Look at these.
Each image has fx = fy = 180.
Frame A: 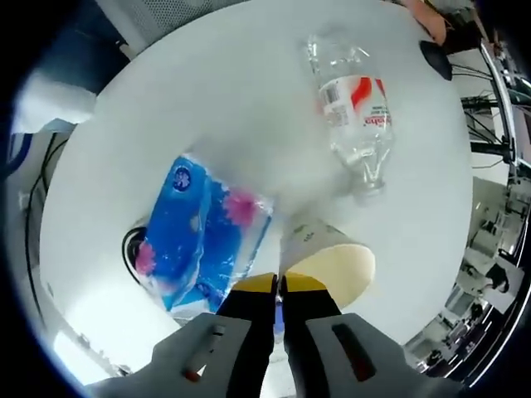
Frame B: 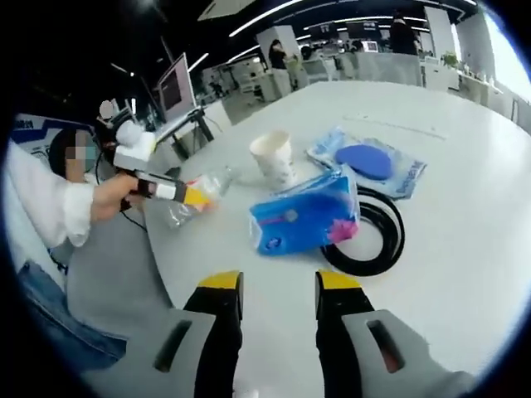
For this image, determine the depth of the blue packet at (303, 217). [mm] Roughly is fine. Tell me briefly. Depth: 214 mm.
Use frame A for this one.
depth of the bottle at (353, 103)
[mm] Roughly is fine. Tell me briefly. About 109 mm from the camera.
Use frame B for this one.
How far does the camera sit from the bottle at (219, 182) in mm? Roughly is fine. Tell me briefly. Estimated at 309 mm.
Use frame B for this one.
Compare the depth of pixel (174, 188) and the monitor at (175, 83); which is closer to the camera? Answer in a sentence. The nearer one is pixel (174, 188).
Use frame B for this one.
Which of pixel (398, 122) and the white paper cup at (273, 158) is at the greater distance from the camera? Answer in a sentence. I think pixel (398, 122).
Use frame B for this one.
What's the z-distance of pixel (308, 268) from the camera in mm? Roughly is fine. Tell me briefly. 188 mm, roughly.
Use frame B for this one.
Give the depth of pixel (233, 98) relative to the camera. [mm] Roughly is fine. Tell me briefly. Close to 4224 mm.
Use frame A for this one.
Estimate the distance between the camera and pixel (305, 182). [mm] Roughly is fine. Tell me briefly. Approximately 170 mm.
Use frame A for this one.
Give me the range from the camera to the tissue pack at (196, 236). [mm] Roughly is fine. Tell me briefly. Maybe 130 mm.
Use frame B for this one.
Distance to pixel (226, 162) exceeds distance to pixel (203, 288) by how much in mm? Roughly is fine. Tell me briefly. Roughly 378 mm farther from the camera.
